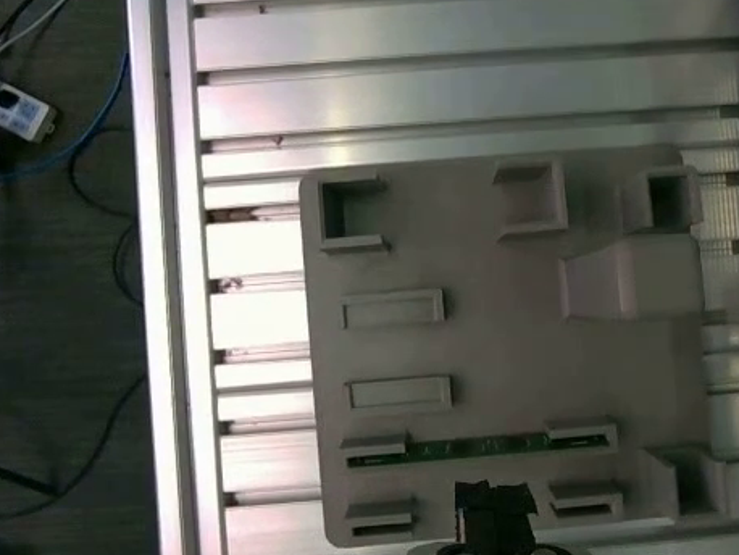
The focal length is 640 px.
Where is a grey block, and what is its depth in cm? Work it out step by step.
Location: (642, 276)
Endpoints: (628, 238), (634, 318)
Size in pixels = √((634 − 628)² + (318 − 238)²) = 80 px
True size ≈ 2.8 cm
Distance from the camera = focal length × true size / size in pixels = 640 × 2.8 / 80 = 22.4 cm
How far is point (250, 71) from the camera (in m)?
0.37
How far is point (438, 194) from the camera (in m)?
0.36
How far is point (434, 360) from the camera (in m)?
0.35
